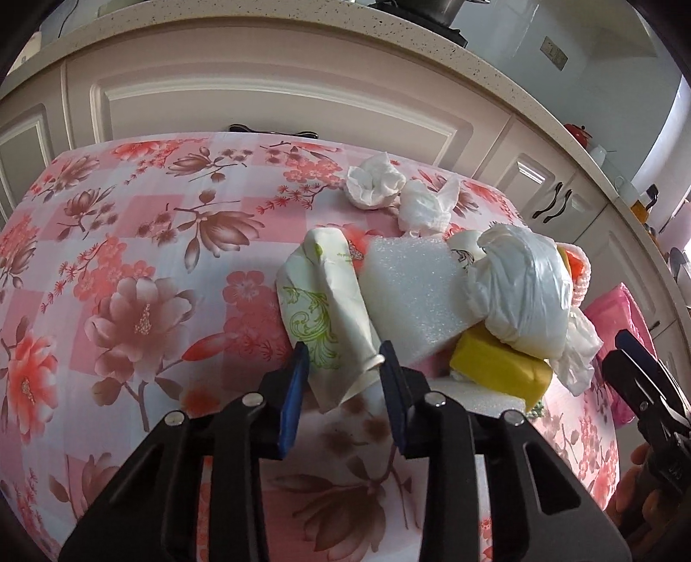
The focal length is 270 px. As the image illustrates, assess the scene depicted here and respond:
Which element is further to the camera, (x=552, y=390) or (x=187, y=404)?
(x=552, y=390)

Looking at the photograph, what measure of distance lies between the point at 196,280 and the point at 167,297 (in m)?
0.024

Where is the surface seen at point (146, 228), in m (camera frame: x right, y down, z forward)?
(-0.163, -0.047, 0.171)

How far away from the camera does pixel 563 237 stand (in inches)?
25.53

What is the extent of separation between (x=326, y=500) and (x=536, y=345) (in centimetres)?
14.2

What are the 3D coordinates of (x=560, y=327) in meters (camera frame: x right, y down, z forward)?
(0.119, 0.024, 0.109)

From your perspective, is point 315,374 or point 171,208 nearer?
point 315,374

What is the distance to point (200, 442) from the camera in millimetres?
63

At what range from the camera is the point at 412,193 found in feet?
0.773

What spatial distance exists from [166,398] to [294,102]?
0.363 metres

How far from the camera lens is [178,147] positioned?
0.802 ft

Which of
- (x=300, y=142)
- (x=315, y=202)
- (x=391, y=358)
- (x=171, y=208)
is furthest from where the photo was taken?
(x=300, y=142)

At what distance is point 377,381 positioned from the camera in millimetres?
158

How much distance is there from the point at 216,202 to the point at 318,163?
0.134 metres

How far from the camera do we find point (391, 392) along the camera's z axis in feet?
0.303

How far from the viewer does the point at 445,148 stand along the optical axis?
0.388 m

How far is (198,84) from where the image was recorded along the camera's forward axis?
0.239 metres

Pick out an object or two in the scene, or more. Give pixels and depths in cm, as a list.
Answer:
- white foam block (415, 298): 13.8 cm
- paper cup (328, 311): 12.2 cm
- white bag (523, 294): 11.2 cm
